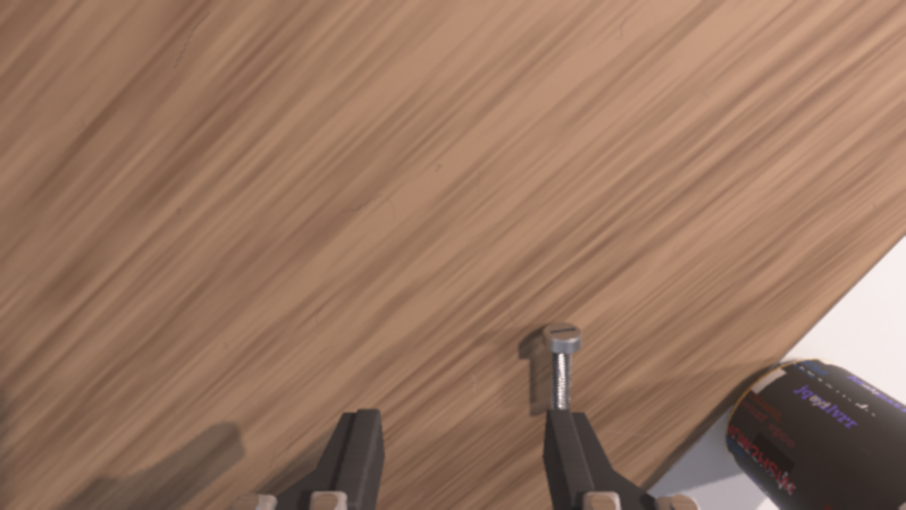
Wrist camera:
**What do the fingertips have to move, sideways, up/down and forward/back, to reach the point at (364,50)? Tell me briefly.**
Looks like 1.2 inches to the left, 3.5 inches up and 2.6 inches forward.

**Horizontally speaking, is the bolt at (562,347) right of the tool tip?**
Yes.

**Sideways, where's the point at (879,291) compared to the fingertips? Tell me briefly.**
Estimate: 7.3 inches to the right.

**In a straight line, how far is the point at (698,286) from the fingertips? Tell me briefly.**
That's about 5.0 inches.

**Question for the scene: gripper goes 1 inch ahead in its facing direction — is the bolt at (562,347) still beyond it?**
Yes.

